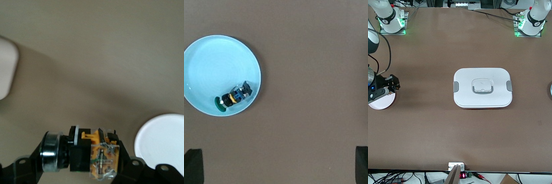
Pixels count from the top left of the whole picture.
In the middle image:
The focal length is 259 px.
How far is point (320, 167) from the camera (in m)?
0.619
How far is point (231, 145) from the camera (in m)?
0.611
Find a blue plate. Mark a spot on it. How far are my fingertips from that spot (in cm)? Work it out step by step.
Where the fingertips would meet: at (281, 152), depth ~ 16.4 cm
Blue plate: at (205, 69), depth ~ 57.5 cm
Forward = object depth - fingertip depth = 57.5 - 16.4 = 41.1 cm
Right of the fingertips ~ -19.4 cm
Down from the fingertips ~ -3.1 cm
Straight-line distance = sqrt(forward**2 + right**2 + down**2) = sqrt(41.1**2 + (-19.4)**2 + (-3.1)**2) = 45.6 cm
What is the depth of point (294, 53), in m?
0.575
